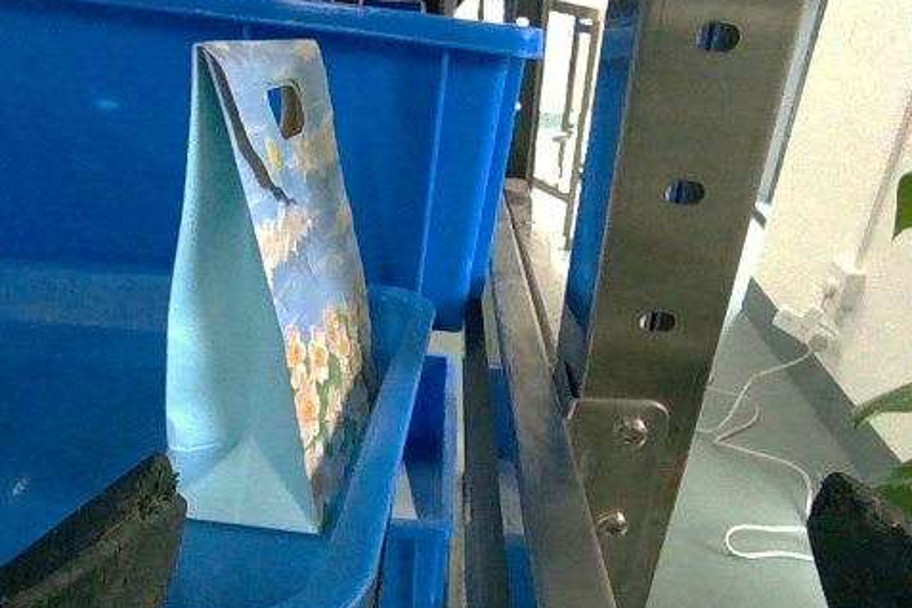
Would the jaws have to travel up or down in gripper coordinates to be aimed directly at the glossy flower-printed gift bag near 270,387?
down
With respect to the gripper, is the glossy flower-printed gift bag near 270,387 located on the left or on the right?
left
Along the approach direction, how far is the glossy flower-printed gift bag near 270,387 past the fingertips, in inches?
4.8 inches
